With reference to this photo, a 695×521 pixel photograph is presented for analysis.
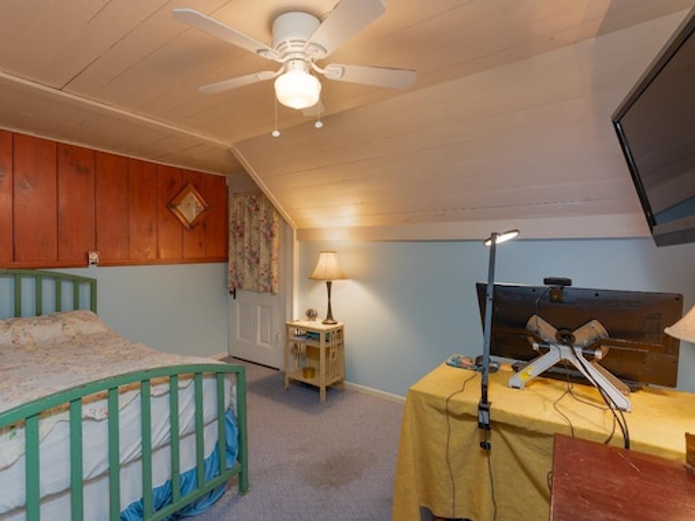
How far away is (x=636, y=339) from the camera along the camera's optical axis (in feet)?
5.16

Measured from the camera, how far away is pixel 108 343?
8.12 feet

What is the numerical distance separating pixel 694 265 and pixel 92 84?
137 inches

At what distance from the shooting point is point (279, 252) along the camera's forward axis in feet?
13.1

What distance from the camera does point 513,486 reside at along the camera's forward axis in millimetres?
1522

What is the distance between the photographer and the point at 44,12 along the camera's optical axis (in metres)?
1.41

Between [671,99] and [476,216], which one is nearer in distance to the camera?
[671,99]

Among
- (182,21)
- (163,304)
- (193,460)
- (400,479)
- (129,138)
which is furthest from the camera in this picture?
(163,304)

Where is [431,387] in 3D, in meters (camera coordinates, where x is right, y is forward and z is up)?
(0.36, 1.67, -0.56)

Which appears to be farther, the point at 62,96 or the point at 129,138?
the point at 129,138

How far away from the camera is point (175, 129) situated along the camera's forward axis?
2.68 m

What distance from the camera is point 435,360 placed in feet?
10.1

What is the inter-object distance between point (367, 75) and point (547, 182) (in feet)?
4.67

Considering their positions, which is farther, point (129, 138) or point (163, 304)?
point (163, 304)

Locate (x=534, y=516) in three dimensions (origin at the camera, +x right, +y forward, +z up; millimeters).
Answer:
(698, 1478, -968)

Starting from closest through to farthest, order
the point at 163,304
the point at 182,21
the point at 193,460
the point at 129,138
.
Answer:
the point at 182,21 < the point at 193,460 < the point at 129,138 < the point at 163,304

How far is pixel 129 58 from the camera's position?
1.74 metres

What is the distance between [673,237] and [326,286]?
268 cm

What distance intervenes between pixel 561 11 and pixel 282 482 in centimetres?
263

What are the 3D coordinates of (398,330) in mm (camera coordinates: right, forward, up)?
(428, 3278, -601)

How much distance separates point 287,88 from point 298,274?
263 centimetres

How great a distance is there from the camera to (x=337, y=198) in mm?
3218

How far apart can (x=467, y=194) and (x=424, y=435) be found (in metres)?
1.66
